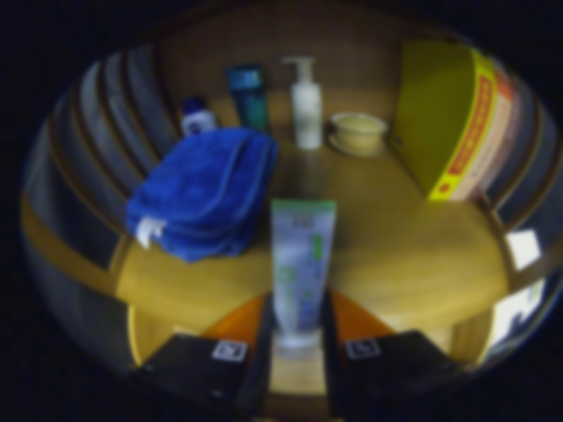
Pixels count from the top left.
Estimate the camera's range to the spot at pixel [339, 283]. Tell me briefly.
That's 0.186 meters.

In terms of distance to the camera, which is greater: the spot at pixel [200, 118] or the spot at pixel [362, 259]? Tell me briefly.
I'd go with the spot at pixel [200, 118].

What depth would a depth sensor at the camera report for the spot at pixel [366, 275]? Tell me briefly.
0.187 meters from the camera.

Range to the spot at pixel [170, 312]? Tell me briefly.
The spot at pixel [170, 312] sits about 0.184 meters away.

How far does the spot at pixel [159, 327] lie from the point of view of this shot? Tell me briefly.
Somewhere near 0.166 meters.

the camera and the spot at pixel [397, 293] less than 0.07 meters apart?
no

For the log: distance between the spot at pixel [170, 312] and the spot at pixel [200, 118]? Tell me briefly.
Estimated: 0.365 meters.

